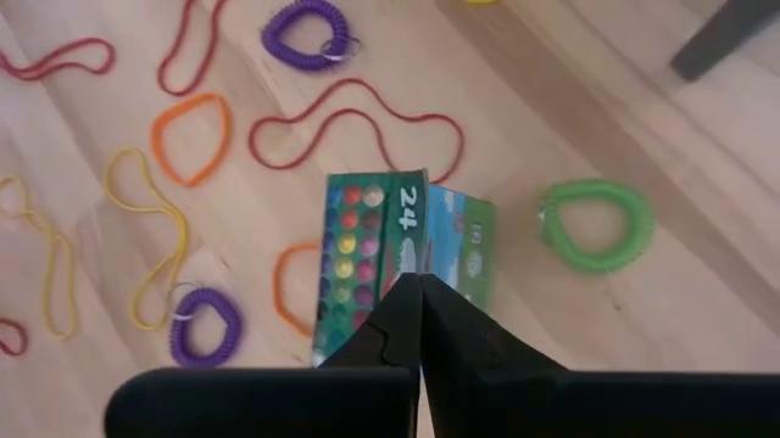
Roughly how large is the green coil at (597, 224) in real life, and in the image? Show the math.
True size ≈ 4.6 cm
Endpoints: (597, 179), (597, 273)
Apparent size = 273 - 179 = 94 px
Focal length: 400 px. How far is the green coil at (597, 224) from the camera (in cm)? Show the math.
Distance = focal length · true size / apparent size = 400 · 4.6 / 94 = 19.6 cm
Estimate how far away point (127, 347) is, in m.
0.266
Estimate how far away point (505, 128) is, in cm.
21.0
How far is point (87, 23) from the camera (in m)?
0.291
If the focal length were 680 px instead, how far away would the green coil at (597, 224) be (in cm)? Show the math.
Distance = focal length · true size / apparent size = 680 · 4.6 / 94 = 33.3 cm
